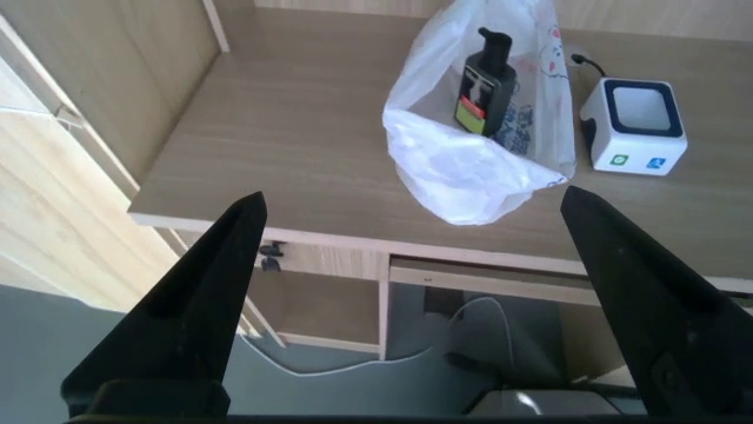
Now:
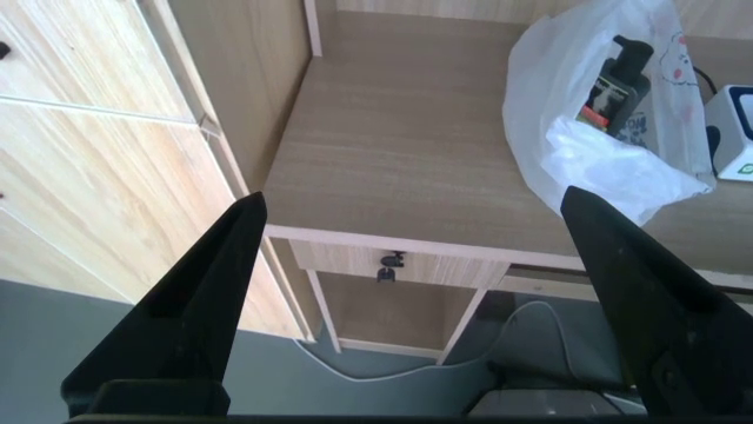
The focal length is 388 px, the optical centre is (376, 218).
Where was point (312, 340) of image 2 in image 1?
[257, 335]
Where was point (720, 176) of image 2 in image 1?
[595, 167]
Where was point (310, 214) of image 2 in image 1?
[184, 204]
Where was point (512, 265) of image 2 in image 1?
[392, 256]
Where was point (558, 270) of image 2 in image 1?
[437, 261]
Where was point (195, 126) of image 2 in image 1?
[51, 116]
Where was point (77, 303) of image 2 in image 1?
[31, 299]
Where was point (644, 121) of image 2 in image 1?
[530, 114]
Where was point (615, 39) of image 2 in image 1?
[480, 31]
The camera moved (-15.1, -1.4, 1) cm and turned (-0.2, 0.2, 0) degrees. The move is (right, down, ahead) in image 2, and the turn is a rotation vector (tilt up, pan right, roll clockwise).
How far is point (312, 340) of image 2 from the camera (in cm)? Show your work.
Match in image 1: (257, 335)
Lens distortion: small
Without the rotation = (257, 335) rotated by (0.2, -0.2, 0) degrees = (256, 334)
Disparity in x = 256 - 312 = -56 px
Pixels from centre = 256 - 376 = -120 px
Depth = (focal length * move right - pixels from centre * move ahead) / disparity = (388 * (-15.1) - (-120) * 1) / (-56) = (-5858.8 - (-120)) / (-56) = -5738.8 / (-56) = 102.5 cm
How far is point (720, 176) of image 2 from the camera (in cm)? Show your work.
Match in image 1: (595, 167)
Lens distortion: small
Without the rotation = (595, 167) rotated by (0.2, -0.2, 0) degrees = (593, 166)
Disparity in x = 593 - 720 = -127 px
Pixels from centre = 593 - 376 = 217 px
Depth = (focal length * move right - pixels from centre * move ahead) / disparity = (388 * (-15.1) - 217 * 1) / (-127) = (-5858.8 - 217) / (-127) = -6075.8 / (-127) = 47.8 cm
